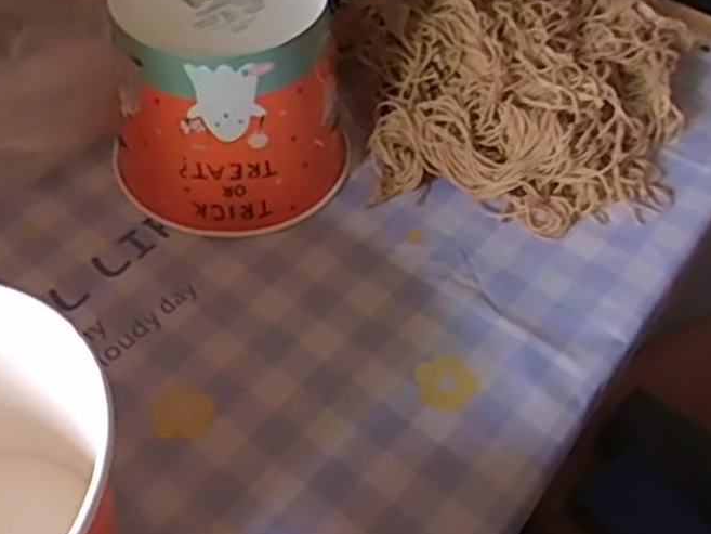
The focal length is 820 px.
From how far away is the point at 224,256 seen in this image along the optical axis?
53.1cm

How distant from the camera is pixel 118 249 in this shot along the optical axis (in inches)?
20.73

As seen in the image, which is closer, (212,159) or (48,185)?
(212,159)

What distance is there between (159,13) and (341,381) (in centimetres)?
24.3

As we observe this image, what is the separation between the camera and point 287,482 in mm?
435

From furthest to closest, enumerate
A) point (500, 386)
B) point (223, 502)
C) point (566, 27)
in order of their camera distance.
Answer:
point (566, 27), point (500, 386), point (223, 502)

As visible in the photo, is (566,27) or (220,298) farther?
(566,27)

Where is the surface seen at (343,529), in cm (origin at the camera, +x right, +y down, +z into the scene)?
(-0.6, 13.2, 42.2)

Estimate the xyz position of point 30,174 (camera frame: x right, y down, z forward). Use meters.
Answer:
(-0.223, -0.063, 0.554)

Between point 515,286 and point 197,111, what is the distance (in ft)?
0.739

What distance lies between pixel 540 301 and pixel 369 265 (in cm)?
11.0

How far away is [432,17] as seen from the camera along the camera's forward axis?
1.921ft

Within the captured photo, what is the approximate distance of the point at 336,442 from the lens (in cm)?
45.1

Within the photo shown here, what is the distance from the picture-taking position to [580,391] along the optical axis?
1.569ft

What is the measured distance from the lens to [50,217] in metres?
0.537

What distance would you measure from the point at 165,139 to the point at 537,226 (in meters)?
0.250

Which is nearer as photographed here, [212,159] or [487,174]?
[212,159]

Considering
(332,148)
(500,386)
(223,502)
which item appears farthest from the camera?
(332,148)

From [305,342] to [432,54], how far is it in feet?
0.765

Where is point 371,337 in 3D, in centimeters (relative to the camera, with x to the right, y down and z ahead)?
(1.0, 4.2, 49.5)

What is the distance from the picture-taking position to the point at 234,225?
53.3cm

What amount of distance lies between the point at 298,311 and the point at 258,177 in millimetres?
87

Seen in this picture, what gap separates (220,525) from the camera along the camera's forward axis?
0.416m
